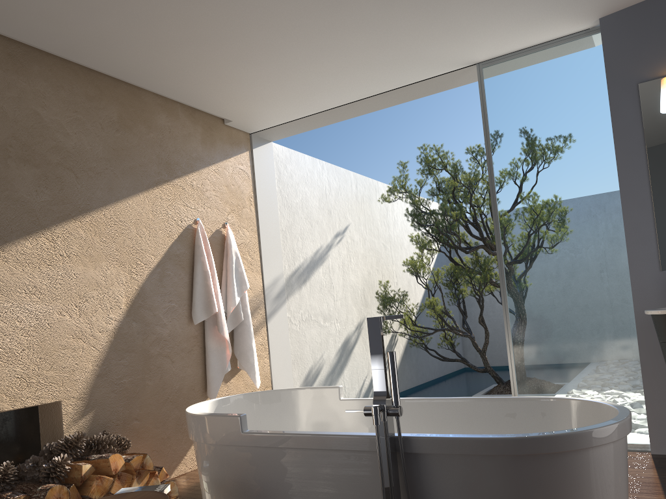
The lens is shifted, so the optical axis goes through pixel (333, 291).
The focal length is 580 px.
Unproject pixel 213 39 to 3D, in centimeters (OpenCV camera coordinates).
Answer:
(-79, -165, 378)

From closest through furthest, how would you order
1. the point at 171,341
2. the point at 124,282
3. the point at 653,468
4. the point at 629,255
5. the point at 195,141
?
the point at 653,468 → the point at 629,255 → the point at 124,282 → the point at 171,341 → the point at 195,141

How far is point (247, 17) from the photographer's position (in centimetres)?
355

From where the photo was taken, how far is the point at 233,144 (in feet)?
17.9

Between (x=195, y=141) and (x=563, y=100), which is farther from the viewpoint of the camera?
(x=195, y=141)

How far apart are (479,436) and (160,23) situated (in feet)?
10.0

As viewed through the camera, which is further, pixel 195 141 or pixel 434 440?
pixel 195 141

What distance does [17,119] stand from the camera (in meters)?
3.61

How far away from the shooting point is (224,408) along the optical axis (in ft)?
10.6

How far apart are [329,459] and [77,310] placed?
7.66ft

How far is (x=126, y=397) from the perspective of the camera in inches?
161

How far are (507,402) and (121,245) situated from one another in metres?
2.91

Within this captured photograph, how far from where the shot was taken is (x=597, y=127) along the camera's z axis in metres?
4.11

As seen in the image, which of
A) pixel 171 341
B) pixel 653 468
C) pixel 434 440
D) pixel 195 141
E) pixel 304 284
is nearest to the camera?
pixel 434 440

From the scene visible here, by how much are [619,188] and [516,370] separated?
4.93ft

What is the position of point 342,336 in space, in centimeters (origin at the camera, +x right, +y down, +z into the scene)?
(11, 54, 683)

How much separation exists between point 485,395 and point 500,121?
149 inches

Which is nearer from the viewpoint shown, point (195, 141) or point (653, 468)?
point (653, 468)

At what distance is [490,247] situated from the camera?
717 cm

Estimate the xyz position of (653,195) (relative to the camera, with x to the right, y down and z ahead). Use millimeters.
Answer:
(2132, -638, 3821)

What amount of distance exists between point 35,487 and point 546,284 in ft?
11.8

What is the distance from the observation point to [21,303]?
350 centimetres

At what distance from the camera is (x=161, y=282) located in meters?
4.49
